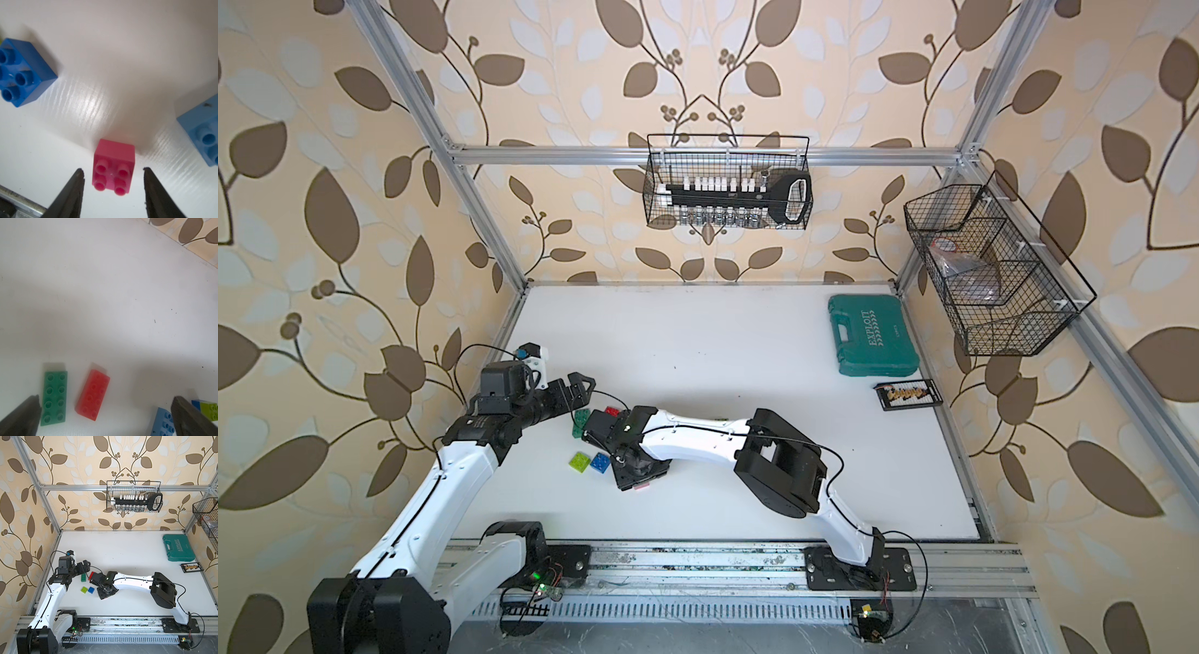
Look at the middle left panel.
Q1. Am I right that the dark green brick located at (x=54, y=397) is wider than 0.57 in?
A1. Yes

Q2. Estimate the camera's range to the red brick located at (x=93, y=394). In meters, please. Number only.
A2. 0.210

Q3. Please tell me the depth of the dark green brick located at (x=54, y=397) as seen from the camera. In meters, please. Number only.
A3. 0.189

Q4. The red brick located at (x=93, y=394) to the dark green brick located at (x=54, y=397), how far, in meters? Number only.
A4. 0.057

